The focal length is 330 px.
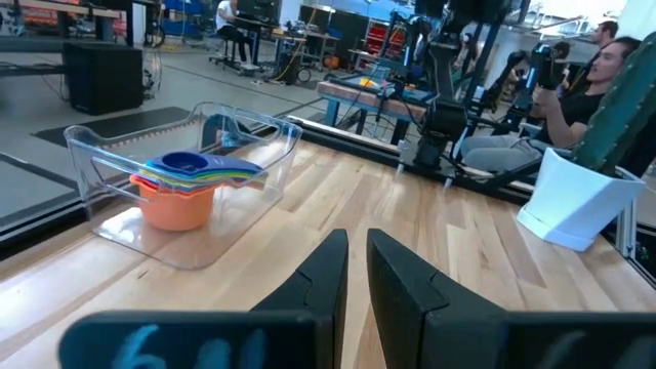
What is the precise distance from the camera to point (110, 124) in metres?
2.761

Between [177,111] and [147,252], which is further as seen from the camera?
[177,111]

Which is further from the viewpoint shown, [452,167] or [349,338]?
[452,167]

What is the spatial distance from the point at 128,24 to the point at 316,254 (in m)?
4.711

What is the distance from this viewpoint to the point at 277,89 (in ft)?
17.081

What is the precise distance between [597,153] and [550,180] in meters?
0.077

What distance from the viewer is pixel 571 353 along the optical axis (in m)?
0.037

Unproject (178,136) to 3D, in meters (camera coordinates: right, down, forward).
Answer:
(-0.237, -0.079, 0.517)

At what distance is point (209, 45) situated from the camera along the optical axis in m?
5.164

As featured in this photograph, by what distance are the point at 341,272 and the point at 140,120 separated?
3406 millimetres

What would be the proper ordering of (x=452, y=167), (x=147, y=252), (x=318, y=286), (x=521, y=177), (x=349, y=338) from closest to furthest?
(x=318, y=286) < (x=349, y=338) < (x=147, y=252) < (x=521, y=177) < (x=452, y=167)

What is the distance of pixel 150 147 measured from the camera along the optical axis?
437 millimetres

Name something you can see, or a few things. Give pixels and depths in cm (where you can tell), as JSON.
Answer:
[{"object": "orange cup", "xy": [176, 209], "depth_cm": 36.0}, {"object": "person", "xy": [591, 74]}]

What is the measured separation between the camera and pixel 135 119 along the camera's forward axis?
2.965m

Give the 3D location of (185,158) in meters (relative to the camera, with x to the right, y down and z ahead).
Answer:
(-0.175, -0.035, 0.398)

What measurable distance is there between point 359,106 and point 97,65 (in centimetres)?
263.5

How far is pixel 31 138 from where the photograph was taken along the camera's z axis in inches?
96.04

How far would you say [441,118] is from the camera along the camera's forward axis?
2.229 ft
